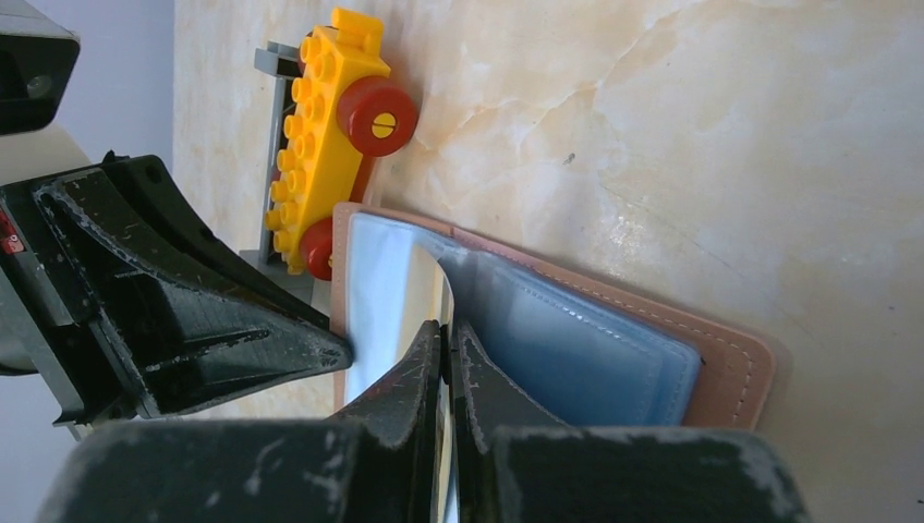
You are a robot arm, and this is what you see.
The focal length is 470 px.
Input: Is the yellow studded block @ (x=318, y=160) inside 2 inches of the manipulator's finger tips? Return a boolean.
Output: false
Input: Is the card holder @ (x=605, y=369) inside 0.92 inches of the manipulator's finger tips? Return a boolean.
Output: false
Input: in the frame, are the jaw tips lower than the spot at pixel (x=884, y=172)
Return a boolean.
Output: true
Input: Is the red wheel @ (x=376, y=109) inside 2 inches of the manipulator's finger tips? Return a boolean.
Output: false
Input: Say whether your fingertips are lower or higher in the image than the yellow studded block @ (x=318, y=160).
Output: lower
